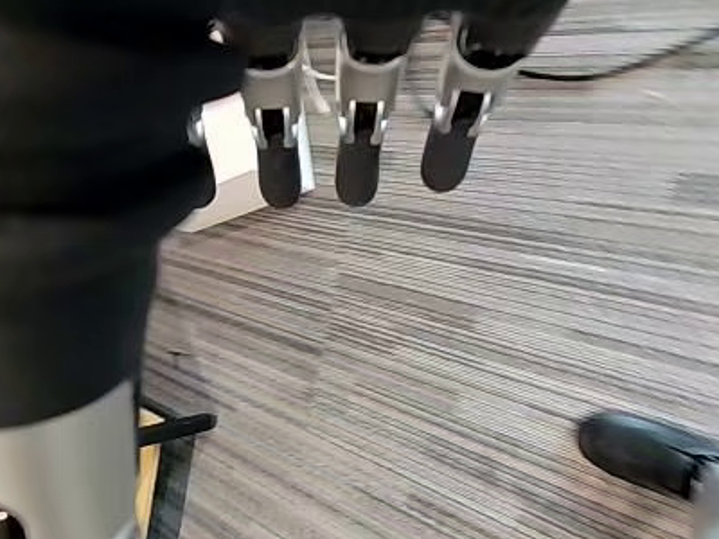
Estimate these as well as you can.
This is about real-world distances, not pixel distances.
[request] The spot at pixel (558, 236) to the spot at pixel (709, 88), how far?
[reply] 17.5 cm
[request] How far into the scene is the spot at pixel (353, 399), counting from the camera?
[reply] 73.4 cm
[request] Estimate how far from the lens the spot at pixel (446, 175) is.
[reply] 20.3 cm
[request] What depth does the camera see the spot at pixel (558, 236) at?
[reply] 64.3 cm
[request] depth of the spot at pixel (709, 88)
[reply] 59.6 cm
[request] Camera-to-spot at pixel (164, 388) range?
[reply] 88.9 cm
